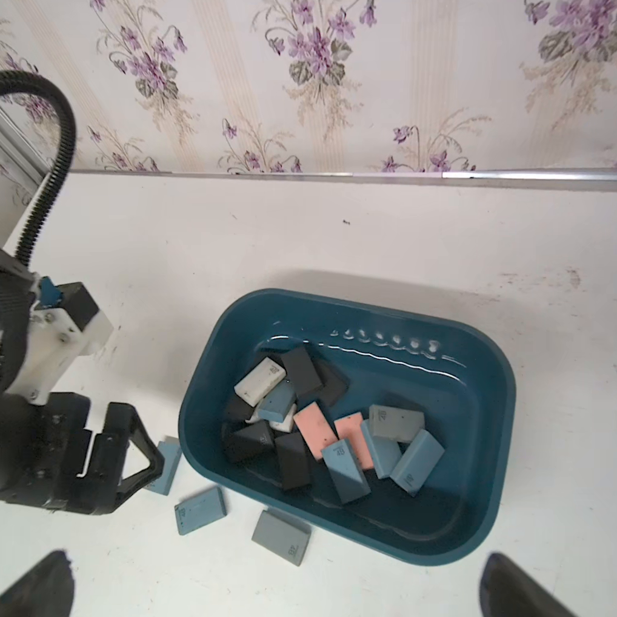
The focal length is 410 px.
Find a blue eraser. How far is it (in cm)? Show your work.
Position in the image: (411, 471)
Edge pixels: (401, 486), (433, 438)
Size in the image = √((433 − 401)² + (486 − 438)²) = 58 px
Real size ≈ 4.4 cm
Depth = focal length × real size / size in the image = 410 × 4.4 / 58 = 31.1 cm
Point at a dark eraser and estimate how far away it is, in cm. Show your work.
Position in the image: (298, 365)
Edge pixels: (290, 350), (311, 394)
Size in the image = √((311 − 290)² + (394 − 350)²) = 49 px
Real size ≈ 4.4 cm
Depth = focal length × real size / size in the image = 410 × 4.4 / 49 = 36.8 cm
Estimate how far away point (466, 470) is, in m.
0.32
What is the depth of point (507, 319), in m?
0.37
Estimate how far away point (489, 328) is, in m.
0.37
